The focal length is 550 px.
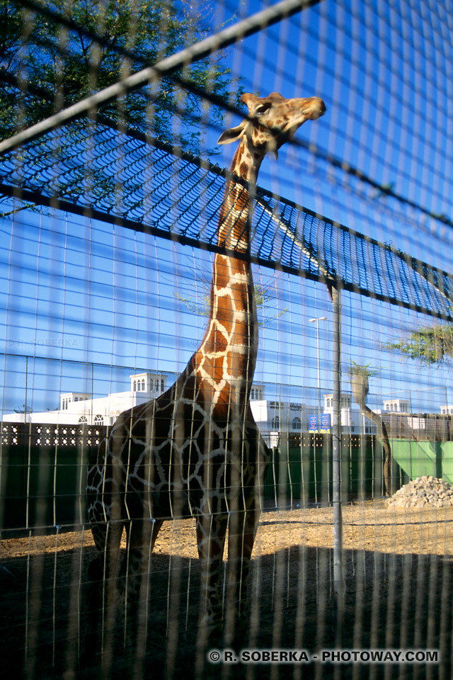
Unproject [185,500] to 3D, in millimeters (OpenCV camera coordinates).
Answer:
(-232, 913, 3152)

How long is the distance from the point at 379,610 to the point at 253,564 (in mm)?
2157

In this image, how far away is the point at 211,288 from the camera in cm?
328

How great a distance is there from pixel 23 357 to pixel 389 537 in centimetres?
682

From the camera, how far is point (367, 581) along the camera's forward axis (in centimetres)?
580

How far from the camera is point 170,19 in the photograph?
213 inches

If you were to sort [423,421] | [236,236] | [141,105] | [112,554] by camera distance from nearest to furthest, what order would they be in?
[236,236] < [112,554] < [423,421] < [141,105]

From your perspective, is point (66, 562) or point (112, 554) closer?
point (112, 554)

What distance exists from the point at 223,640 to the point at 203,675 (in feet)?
0.72

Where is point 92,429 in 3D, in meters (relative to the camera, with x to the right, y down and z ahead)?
(-1.88, 1.26, 7.76)

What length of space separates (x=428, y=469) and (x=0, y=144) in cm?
1246

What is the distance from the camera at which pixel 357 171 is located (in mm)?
2287

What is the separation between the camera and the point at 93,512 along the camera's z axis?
3803 millimetres

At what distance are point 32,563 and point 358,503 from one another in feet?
21.2

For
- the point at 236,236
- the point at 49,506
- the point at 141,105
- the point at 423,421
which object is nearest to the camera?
the point at 236,236

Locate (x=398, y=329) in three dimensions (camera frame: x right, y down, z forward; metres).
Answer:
(1.00, -0.06, 3.22)

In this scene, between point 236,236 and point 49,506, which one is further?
point 49,506

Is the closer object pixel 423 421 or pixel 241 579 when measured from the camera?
pixel 241 579

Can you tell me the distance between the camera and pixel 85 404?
2486mm

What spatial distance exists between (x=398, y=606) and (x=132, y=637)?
2.31m

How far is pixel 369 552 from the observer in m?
6.86

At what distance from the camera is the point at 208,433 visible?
2.86m

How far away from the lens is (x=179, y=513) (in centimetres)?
266
